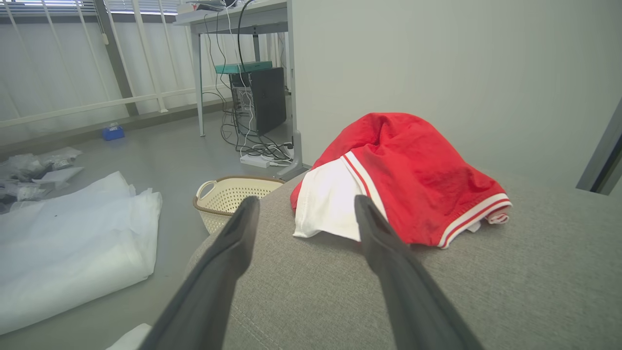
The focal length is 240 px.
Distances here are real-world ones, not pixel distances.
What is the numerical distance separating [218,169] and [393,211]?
3.802ft

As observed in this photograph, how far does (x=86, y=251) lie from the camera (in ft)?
2.014

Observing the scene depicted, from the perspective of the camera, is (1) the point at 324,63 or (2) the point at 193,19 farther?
(2) the point at 193,19

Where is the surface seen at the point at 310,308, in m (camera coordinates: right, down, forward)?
(0.001, 0.112, 0.216)

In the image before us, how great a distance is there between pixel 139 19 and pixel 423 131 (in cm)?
223.7

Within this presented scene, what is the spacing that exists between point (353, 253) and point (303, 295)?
7.0 centimetres

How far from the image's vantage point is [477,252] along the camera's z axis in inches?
9.65

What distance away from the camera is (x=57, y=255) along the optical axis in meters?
0.647

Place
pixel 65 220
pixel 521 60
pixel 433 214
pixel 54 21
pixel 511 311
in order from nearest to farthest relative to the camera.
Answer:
pixel 511 311, pixel 433 214, pixel 521 60, pixel 65 220, pixel 54 21

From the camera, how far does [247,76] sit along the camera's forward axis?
1.476 m

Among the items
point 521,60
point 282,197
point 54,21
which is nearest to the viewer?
point 282,197

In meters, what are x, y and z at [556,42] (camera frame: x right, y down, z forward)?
(0.550, -0.319, 0.491)

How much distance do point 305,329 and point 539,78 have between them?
2.445 feet

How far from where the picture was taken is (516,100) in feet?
1.901

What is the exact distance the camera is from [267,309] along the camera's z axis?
221 millimetres

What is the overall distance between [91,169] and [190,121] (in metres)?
0.907

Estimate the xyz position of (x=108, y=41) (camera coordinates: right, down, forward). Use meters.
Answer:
(-1.400, -1.008, 1.590)

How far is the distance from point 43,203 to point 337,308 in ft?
4.166

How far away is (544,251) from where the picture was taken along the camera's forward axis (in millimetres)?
239

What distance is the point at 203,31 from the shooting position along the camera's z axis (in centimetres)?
129.1

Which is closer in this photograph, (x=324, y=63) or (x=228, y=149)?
(x=324, y=63)

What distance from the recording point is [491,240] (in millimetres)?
256

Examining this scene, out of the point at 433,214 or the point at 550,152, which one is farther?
the point at 550,152
